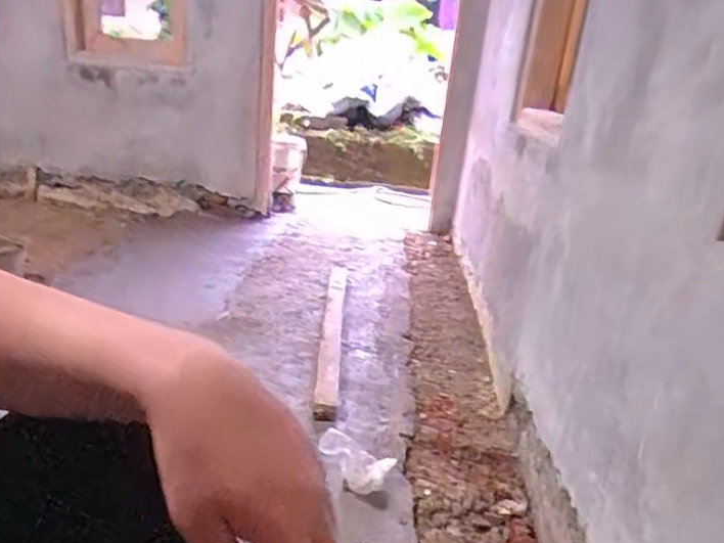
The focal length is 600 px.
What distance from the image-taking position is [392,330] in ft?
6.269

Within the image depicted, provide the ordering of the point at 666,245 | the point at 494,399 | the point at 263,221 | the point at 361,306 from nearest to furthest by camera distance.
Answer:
the point at 666,245, the point at 494,399, the point at 361,306, the point at 263,221

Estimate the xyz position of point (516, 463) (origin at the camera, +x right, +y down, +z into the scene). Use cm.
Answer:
(33.7, 41.9, 130.9)

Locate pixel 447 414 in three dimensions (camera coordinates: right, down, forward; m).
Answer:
(0.210, 0.354, 1.485)

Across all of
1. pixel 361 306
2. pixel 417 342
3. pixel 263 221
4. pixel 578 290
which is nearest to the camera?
pixel 578 290

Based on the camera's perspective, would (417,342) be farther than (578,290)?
Yes

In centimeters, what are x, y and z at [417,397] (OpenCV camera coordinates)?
(14.1, 32.0, 152.8)

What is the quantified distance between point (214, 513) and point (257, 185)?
2.566 meters

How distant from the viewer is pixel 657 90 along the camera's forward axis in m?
0.891

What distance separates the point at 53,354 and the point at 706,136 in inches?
34.68

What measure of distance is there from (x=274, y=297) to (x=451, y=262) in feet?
2.703

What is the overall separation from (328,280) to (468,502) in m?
1.040

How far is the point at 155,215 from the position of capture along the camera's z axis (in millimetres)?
2780

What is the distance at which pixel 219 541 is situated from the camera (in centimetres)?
32.1

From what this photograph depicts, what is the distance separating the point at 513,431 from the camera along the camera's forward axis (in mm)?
1372

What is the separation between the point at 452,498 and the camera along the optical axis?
1.220 metres

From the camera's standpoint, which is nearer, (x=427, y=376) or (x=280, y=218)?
(x=427, y=376)

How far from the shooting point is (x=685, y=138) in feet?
2.998

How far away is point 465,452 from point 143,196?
6.642 feet

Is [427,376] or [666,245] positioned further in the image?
[427,376]

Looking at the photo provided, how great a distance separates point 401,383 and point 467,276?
2.804 feet

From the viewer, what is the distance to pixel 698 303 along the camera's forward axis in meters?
0.721

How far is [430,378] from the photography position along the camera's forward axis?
164.0cm
